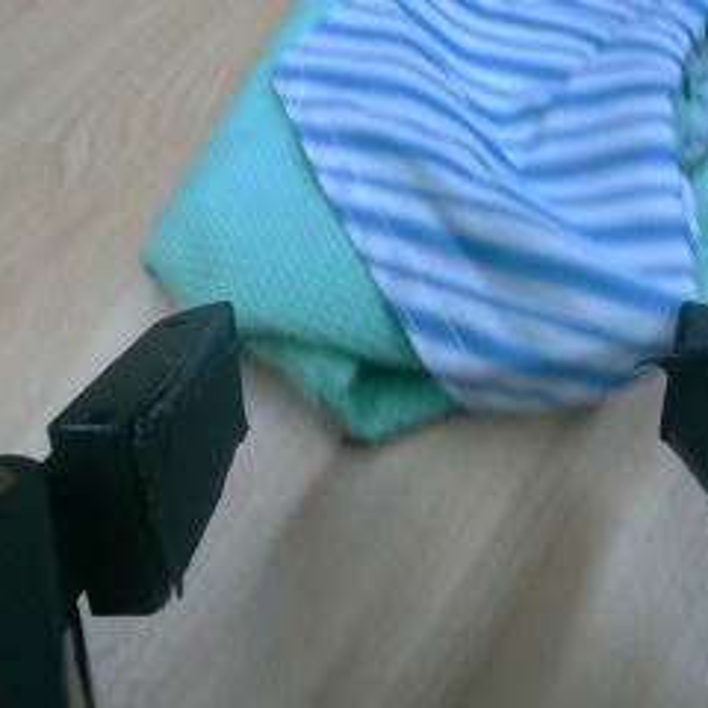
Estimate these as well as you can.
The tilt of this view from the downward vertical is 27°.
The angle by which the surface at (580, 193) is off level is 7°.
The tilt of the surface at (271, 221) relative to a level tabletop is 7°.
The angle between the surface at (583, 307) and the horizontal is 23°.
